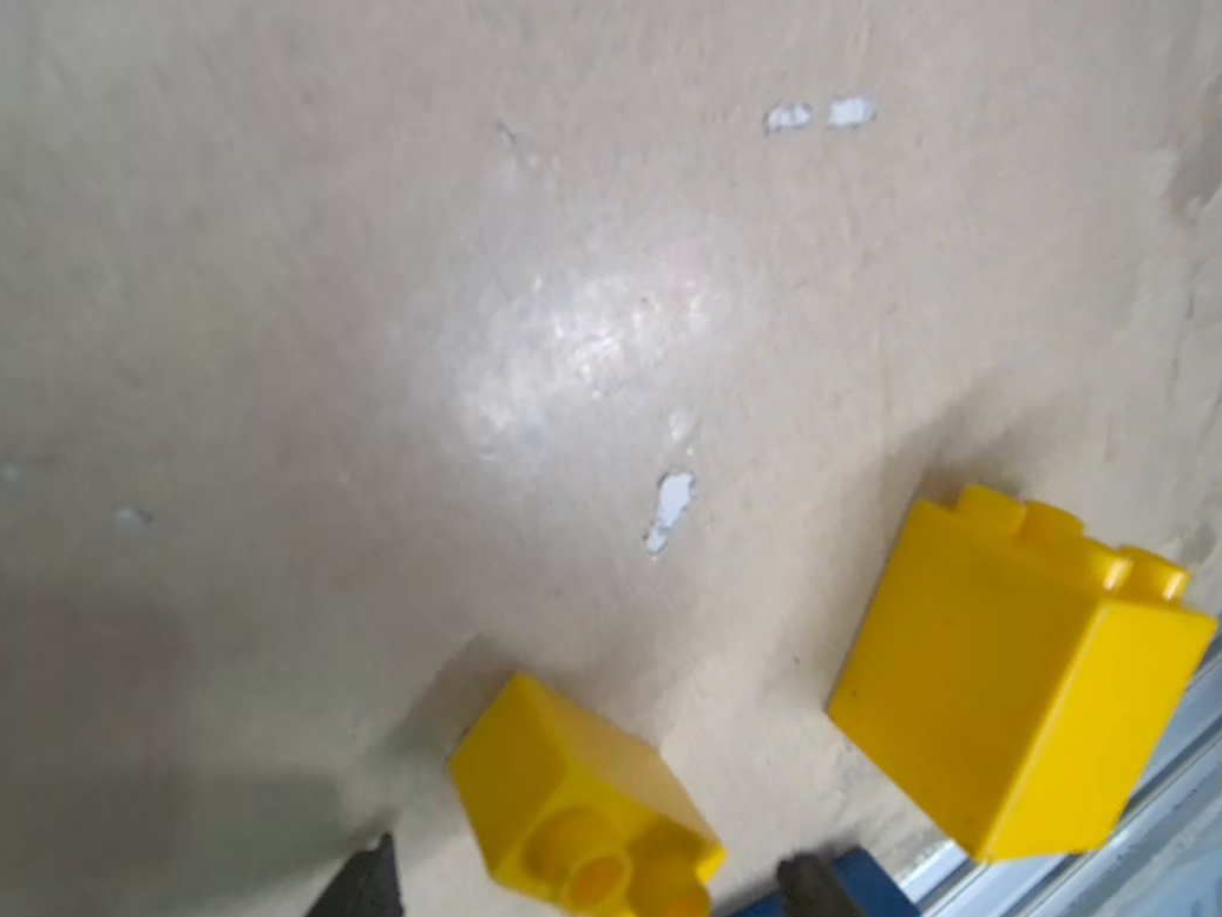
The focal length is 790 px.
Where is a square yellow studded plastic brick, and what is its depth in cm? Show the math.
Location: (1026, 652)
Opposite edges: (937, 823), (1082, 533)
Apparent size = sqrt((1082 - 937)^2 + (823 - 533)^2) = 324 px
Actual size ≈ 4.6 cm
Distance from the camera = focal length * actual size / apparent size = 790 * 4.6 / 324 = 11.2 cm
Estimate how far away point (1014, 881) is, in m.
0.186
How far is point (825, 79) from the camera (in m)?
0.097
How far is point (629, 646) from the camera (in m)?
0.113
